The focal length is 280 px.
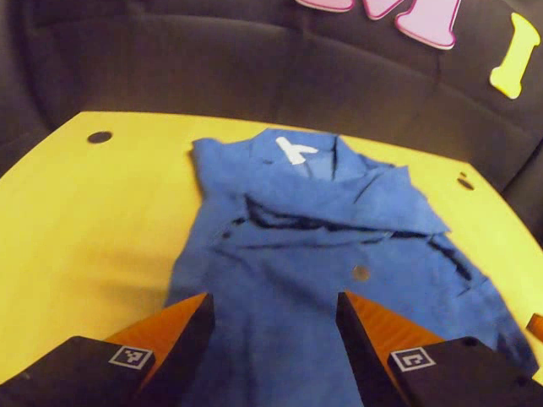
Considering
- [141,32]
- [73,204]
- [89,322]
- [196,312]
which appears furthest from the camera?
[141,32]

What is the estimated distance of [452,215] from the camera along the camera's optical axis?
40.9cm

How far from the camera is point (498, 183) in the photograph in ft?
2.306

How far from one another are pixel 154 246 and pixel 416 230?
316mm

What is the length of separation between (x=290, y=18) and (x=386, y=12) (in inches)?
7.42

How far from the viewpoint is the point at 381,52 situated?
43.1 cm

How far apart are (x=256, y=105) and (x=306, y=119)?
11.9 centimetres

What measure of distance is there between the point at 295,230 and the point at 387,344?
0.215m

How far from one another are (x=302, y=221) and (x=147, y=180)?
0.706 ft

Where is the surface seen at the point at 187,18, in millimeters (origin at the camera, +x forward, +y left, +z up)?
(380, 160, 398)

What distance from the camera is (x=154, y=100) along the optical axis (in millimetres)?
524

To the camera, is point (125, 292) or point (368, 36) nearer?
point (125, 292)

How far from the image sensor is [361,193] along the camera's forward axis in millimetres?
352

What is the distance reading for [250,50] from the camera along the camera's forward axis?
442mm

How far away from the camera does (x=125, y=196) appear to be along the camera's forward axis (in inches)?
11.99

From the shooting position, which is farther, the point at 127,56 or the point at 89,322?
the point at 127,56

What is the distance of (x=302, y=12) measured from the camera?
374 mm

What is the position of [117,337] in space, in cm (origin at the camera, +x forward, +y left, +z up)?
(8.5, 6.3, -6.2)

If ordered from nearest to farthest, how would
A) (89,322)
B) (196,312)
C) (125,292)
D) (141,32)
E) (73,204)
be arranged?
1. (196,312)
2. (89,322)
3. (125,292)
4. (73,204)
5. (141,32)

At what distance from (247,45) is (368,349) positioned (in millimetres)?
544

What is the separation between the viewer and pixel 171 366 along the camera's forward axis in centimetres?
7.5

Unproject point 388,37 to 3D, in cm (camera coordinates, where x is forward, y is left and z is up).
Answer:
(40.2, -23.0, 37.5)
